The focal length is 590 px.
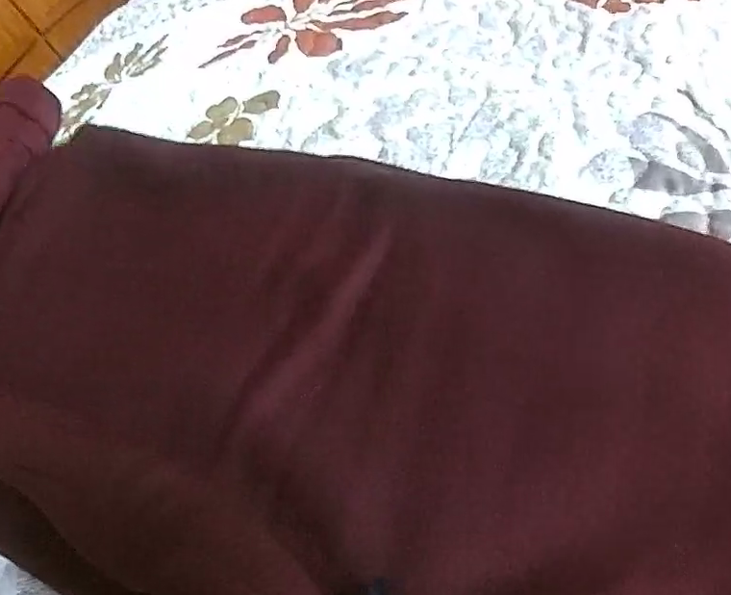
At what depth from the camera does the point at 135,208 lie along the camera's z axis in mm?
226

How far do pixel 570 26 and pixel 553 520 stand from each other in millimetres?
240

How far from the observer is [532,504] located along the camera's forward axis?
0.384ft

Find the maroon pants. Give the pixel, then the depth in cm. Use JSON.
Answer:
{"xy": [467, 408], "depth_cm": 13.6}

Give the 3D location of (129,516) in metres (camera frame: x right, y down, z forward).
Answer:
(-0.060, 0.054, 0.133)

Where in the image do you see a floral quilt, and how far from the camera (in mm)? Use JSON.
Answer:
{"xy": [602, 32], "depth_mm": 247}

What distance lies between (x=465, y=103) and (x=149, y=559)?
0.679 ft

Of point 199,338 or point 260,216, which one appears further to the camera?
point 260,216

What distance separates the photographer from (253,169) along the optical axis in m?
0.218

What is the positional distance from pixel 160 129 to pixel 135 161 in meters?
0.097

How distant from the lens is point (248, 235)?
197 mm

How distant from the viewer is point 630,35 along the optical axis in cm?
23.9

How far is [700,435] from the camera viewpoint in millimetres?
114

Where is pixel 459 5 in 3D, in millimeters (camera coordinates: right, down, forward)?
(55, -171, 308)

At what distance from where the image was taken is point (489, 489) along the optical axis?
0.402ft

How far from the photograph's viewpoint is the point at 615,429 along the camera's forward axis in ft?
0.397

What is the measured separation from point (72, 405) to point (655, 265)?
18.0 cm

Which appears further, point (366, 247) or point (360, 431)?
point (366, 247)

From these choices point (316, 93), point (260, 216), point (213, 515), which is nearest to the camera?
point (213, 515)
